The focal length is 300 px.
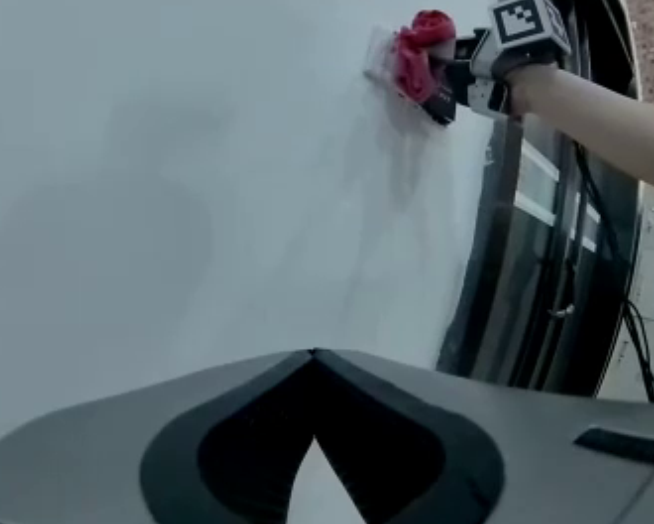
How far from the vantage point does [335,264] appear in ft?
1.259

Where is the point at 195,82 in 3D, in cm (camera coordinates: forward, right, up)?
(25.2, -13.7, 17.8)

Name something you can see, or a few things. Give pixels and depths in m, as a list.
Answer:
- switch [381,60]: 0.343 m

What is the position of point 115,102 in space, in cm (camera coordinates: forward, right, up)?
(22.3, -20.7, 14.3)

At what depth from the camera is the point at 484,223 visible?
498 millimetres

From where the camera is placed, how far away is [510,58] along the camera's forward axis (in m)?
0.253

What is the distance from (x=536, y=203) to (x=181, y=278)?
1184 millimetres

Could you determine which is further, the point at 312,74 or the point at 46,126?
the point at 312,74

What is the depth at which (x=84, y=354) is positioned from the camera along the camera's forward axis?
271 millimetres

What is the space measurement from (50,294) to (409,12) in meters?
0.598

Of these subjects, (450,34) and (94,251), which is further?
(450,34)

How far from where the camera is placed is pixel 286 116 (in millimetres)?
307

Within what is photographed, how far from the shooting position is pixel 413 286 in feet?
1.514

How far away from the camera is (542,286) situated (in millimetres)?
1131

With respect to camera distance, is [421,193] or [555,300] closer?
[421,193]

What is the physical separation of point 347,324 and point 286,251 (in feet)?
0.462

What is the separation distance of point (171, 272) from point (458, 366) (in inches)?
19.40

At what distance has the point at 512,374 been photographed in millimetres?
1201
